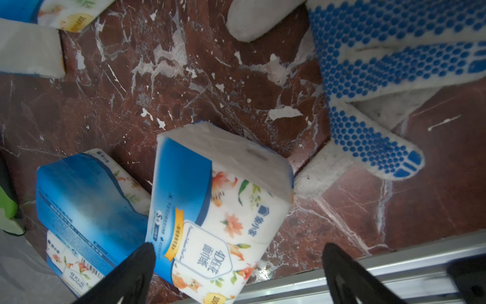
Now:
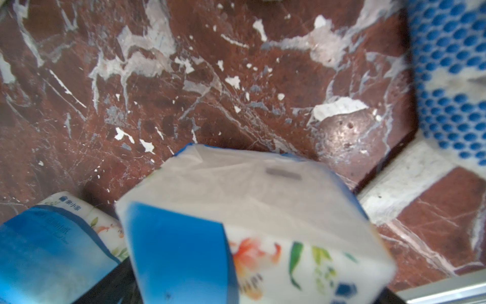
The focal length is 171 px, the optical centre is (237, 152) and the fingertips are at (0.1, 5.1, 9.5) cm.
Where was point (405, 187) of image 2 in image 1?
[324, 173]
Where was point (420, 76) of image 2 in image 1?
[326, 98]
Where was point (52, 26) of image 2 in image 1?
[115, 38]
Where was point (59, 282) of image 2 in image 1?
[91, 202]
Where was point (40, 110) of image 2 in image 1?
[95, 89]
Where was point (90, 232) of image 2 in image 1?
[113, 178]
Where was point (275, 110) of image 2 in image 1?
[245, 109]
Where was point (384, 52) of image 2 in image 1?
[310, 80]
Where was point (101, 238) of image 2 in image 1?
[119, 184]
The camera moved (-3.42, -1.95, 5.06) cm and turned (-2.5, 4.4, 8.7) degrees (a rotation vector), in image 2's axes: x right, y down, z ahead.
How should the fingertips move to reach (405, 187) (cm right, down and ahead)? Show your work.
In image 1: (324, 173)
Lens distortion: small
With the camera's turn undone = (324, 173) rotated by (2.5, -4.4, -8.7) degrees = (309, 153)
Parallax in x = 309 - 405 = -96 px
Pixels from centre = 309 - 237 = 72 px
Depth = (focal length · move right - pixels from centre · move ahead) / parallax = (171 · (-3.42) - 72 · 5.06) / (-96) = (-584.82 - 364.32) / (-96) = -949.14 / (-96) = 9.9 cm
Right of the camera = (x - centre x) · depth / focal length = (405 - 237) · 9.9 / 171 = 9.7 cm
Down from the camera = (y - centre y) · depth / focal length = (187 - 152) · 9.9 / 171 = 2.0 cm
Offset = (right, down, depth) - fingertips = (9.7, 2.0, 9.9) - (0.1, 5.1, 9.5) = (9.6, -3.1, 0.4) cm
Is that point where the fingertips would close? no
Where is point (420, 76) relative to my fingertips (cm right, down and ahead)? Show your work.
In image 1: (326, 98)
Lens distortion: small
With the camera's turn undone = (326, 98) rotated by (2.5, -4.4, -8.7) degrees = (302, 80)
Parallax in x = 302 - 420 = -118 px
Pixels from centre = 302 - 237 = 65 px
Depth = (focal length · move right - pixels from centre · move ahead) / parallax = (171 · (-3.42) - 65 · 5.06) / (-118) = (-584.82 - 328.9) / (-118) = -913.72 / (-118) = 7.7 cm
Right of the camera ≈ 8.2 cm
Down from the camera ≈ -3.2 cm
Offset = (right, down, depth) - fingertips = (8.2, -3.2, 7.7) - (0.1, 5.1, 9.5) = (8.1, -8.3, -1.8) cm
Is that point where the fingertips would close? no
